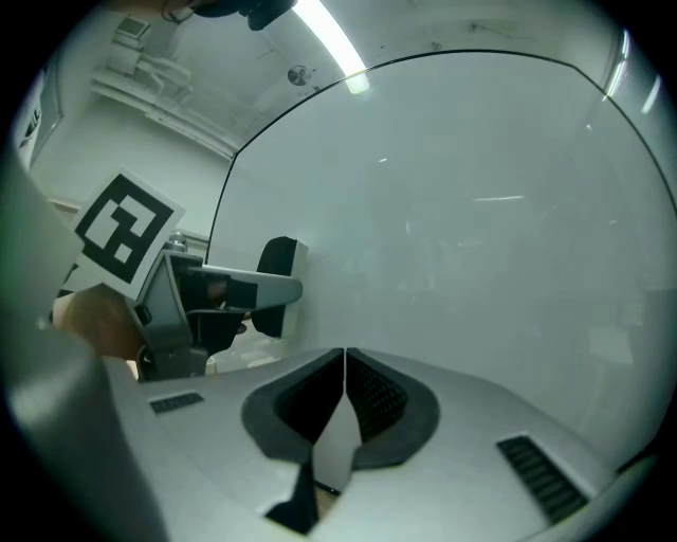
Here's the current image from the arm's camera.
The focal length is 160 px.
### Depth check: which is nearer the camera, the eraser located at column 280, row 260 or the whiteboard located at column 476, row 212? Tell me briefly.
The whiteboard sits closer.

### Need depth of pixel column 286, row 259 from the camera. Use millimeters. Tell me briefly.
Roughly 170 mm from the viewpoint.

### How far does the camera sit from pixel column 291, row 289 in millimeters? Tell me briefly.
152 mm.

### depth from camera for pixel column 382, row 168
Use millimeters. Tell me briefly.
Pixel column 382, row 168 sits about 170 mm away.

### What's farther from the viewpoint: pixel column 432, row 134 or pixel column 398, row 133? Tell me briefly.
It's pixel column 398, row 133.

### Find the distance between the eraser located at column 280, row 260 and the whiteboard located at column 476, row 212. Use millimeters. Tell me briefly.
roughly 204 mm

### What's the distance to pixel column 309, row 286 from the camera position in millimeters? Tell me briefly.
Roughly 195 mm from the viewpoint.

